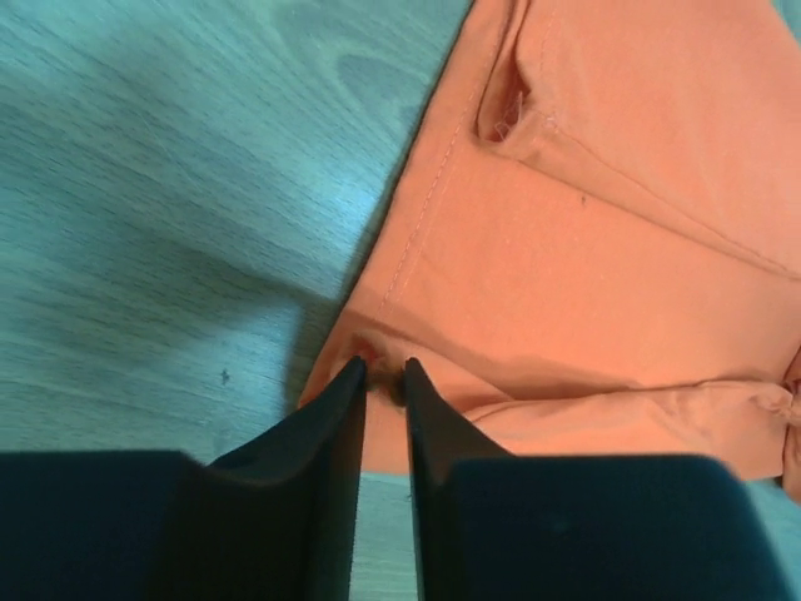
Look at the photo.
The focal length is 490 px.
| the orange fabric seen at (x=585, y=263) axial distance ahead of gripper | 77 millimetres. |
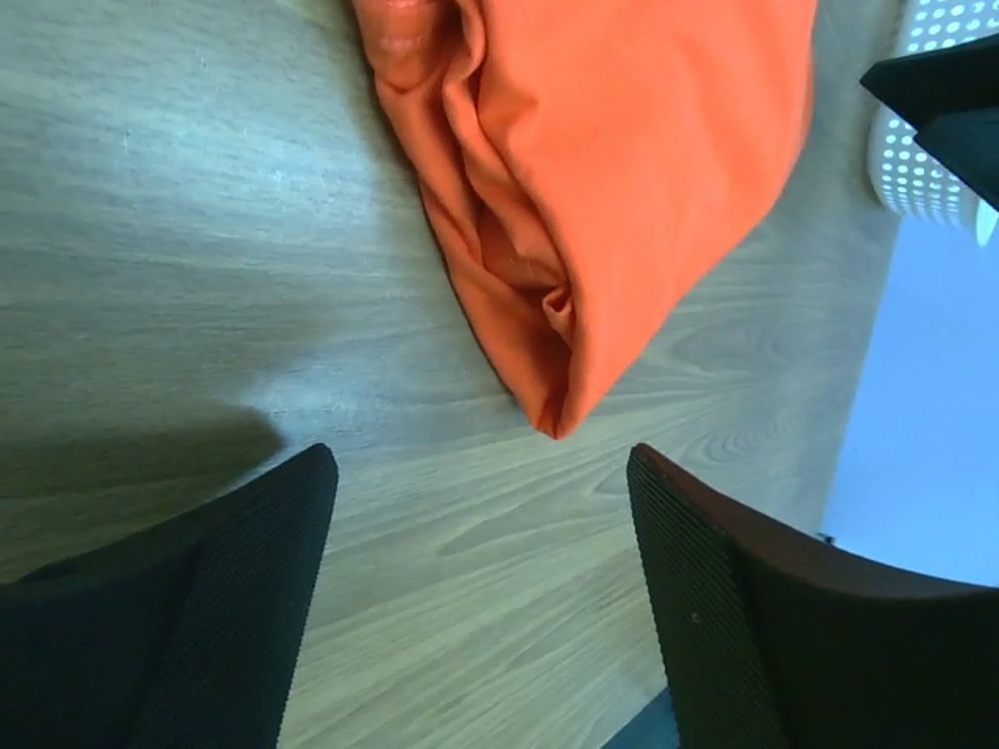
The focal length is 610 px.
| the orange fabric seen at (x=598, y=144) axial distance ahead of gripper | 77 millimetres. |
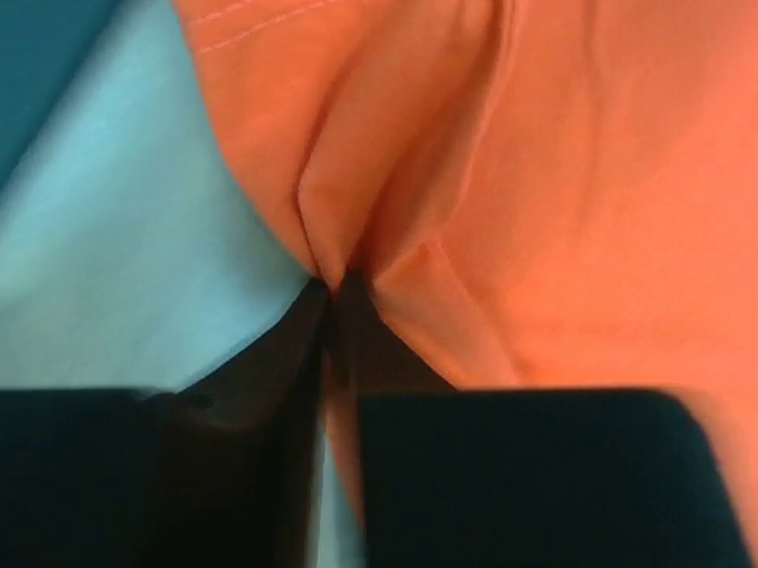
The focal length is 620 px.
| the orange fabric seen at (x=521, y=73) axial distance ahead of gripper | 23 millimetres. |
